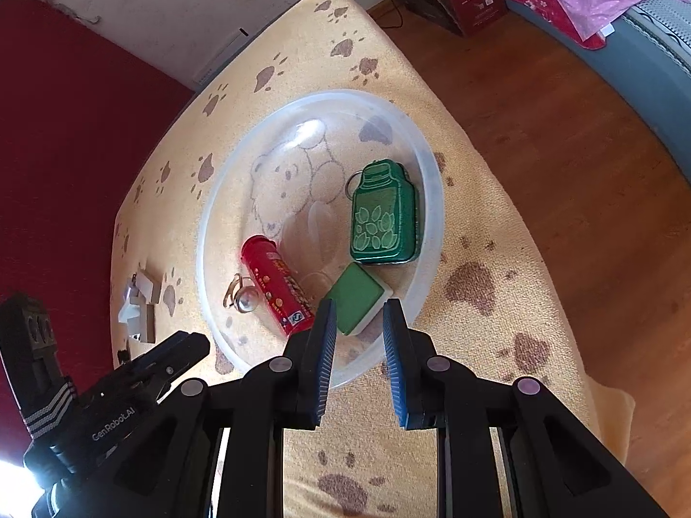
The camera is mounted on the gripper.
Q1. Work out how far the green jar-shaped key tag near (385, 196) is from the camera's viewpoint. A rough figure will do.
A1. ~0.18 m.

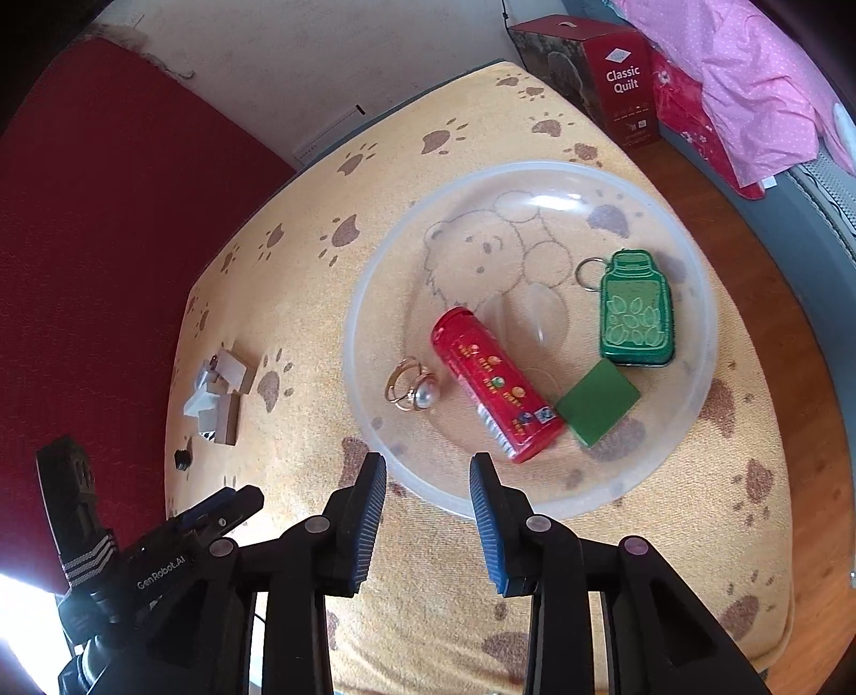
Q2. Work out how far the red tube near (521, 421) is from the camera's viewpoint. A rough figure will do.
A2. ~0.15 m.

